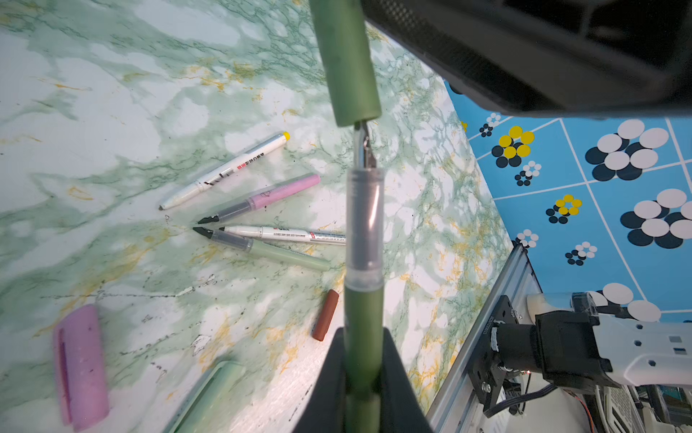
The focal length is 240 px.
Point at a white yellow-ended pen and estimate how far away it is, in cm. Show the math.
Pixel: (248, 157)
Edges: (159, 209), (288, 134)
Span in pixels = √((288 − 159)² + (209 − 134)²) = 149 px
Real span ≈ 12.9 cm
Depth = focal length × real span ÷ span in pixels = 240 × 12.9 ÷ 149 = 20.8 cm
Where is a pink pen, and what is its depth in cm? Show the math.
Pixel: (263, 199)
Edges: (203, 223), (318, 175)
Span in pixels = √((318 − 203)² + (223 − 175)²) = 125 px
Real span ≈ 11.7 cm
Depth = focal length × real span ÷ span in pixels = 240 × 11.7 ÷ 125 = 22.5 cm
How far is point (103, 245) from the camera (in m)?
0.153
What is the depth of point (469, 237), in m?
0.469
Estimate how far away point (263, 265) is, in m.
0.212
